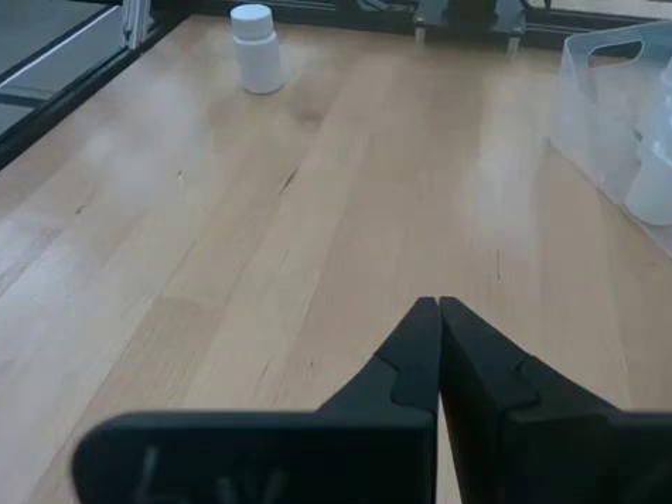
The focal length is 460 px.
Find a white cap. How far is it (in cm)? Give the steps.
Position in the image: (258, 23)
Edge pixels: (232, 22), (272, 22)
Apparent size = 272 − 232 = 40 px
True size ≈ 3.4 cm
Distance = focal length × true size / apparent size = 460 × 3.4 / 40 = 39.1 cm
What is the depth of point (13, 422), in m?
0.230
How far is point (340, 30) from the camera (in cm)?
55.0
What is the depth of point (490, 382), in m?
0.068
